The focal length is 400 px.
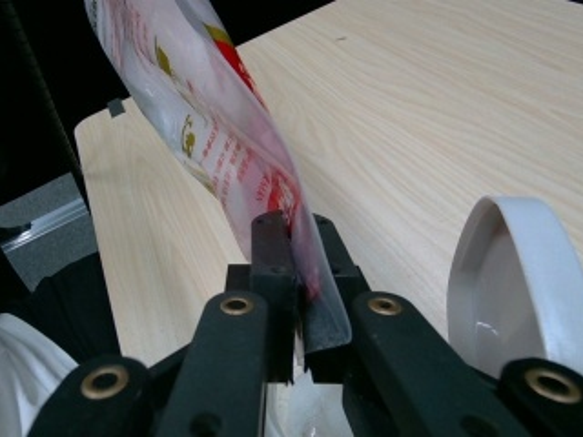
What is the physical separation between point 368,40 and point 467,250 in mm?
451

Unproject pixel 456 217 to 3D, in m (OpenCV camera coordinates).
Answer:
(0.129, -0.001, 0.325)

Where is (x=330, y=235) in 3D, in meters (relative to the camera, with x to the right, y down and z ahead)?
(0.010, 0.004, 0.102)

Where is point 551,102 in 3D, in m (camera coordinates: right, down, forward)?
(0.239, -0.107, 0.388)

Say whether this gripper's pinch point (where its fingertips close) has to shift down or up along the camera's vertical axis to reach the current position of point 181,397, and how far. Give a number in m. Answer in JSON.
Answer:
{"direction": "down", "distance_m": 0.017}

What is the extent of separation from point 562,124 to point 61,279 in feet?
1.779

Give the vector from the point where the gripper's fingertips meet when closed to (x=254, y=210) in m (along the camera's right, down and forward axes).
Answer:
(-0.012, -0.009, 0.029)

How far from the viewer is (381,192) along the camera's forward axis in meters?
0.355

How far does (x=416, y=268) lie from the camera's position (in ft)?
0.992

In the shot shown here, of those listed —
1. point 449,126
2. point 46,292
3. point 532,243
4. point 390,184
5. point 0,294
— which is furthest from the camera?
point 0,294

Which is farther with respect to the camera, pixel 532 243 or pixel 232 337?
pixel 532 243

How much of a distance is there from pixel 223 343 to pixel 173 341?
260 mm

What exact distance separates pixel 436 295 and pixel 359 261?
5.9 centimetres

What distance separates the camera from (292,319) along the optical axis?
0.267ft

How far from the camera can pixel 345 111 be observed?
43.6 cm

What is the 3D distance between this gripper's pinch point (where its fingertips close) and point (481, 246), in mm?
70

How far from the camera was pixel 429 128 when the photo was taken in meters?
0.395

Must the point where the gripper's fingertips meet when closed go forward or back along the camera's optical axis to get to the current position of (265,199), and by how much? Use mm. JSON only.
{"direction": "forward", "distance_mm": 18}

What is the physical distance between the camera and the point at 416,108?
41.8 centimetres

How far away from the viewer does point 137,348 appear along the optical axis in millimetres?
297

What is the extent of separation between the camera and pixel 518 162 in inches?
13.76

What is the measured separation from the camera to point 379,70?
475mm

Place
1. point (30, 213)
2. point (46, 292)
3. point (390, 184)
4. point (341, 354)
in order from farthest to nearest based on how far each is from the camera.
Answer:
point (30, 213), point (46, 292), point (390, 184), point (341, 354)

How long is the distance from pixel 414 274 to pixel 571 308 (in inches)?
8.50

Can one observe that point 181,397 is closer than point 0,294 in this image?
Yes

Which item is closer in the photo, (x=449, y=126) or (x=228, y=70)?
(x=228, y=70)

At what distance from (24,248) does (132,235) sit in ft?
3.795
